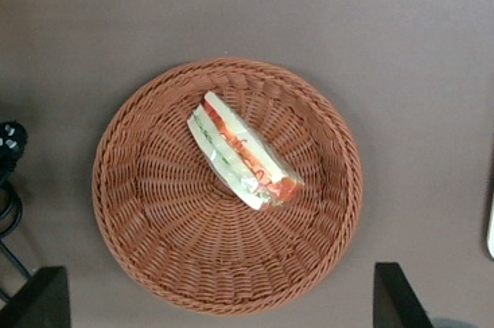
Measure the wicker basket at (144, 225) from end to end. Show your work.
Real span ≈ 29.0 cm
Endpoints: (92, 186), (361, 186)
Apparent span = 361 − 92 = 269 px
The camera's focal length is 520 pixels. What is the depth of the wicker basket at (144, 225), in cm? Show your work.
Distance = focal length × real span ÷ apparent span = 520 × 29.0 ÷ 269 = 56.1 cm
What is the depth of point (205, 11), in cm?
58.8
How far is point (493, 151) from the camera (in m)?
0.64
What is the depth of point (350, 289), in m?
0.66
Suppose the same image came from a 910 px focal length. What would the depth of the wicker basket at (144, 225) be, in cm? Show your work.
Distance = focal length × real span ÷ apparent span = 910 × 29.0 ÷ 269 = 98.1 cm
